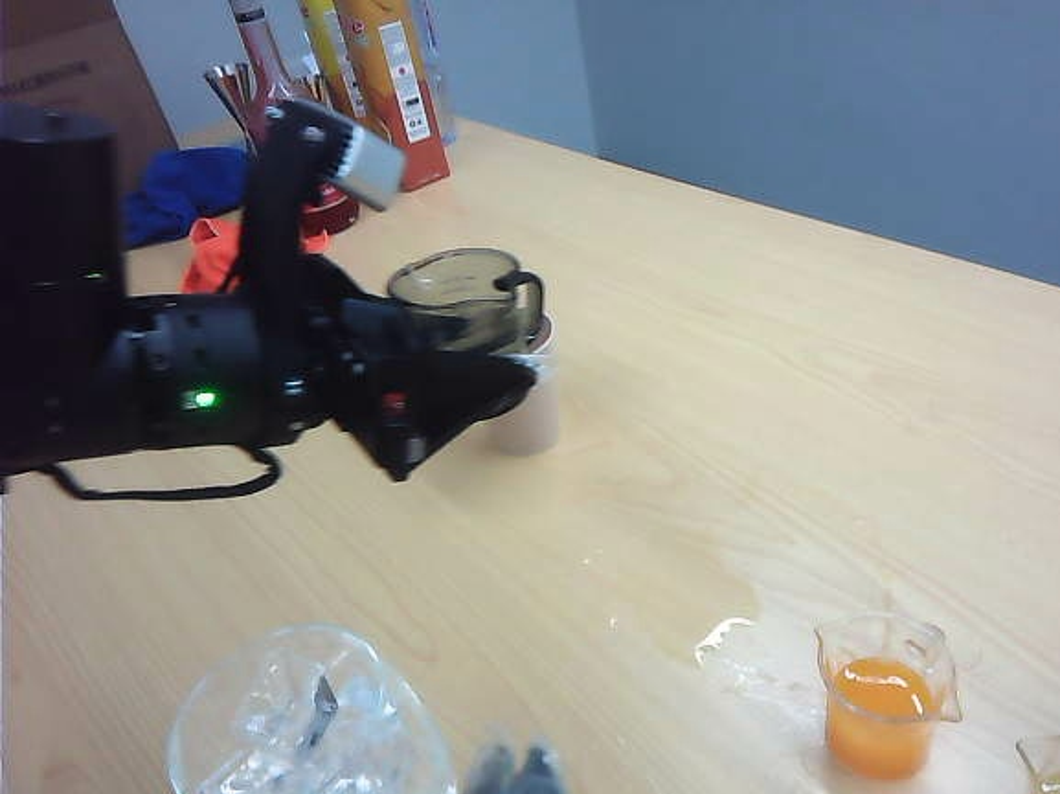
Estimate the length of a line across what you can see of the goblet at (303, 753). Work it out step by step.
Physical size ≈ 8.5 cm
Endpoints: (166, 753), (447, 753)
Size in pixels = 447 - 166 = 281 px
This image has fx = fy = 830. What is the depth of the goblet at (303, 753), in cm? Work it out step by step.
Distance = focal length * physical size / size in pixels = 830 * 8.5 / 281 = 25.1 cm
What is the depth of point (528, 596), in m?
0.523
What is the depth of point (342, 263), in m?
0.916
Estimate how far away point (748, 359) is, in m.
0.684
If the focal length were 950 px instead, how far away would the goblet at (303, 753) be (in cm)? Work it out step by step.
Distance = focal length * physical size / size in pixels = 950 * 8.5 / 281 = 28.7 cm
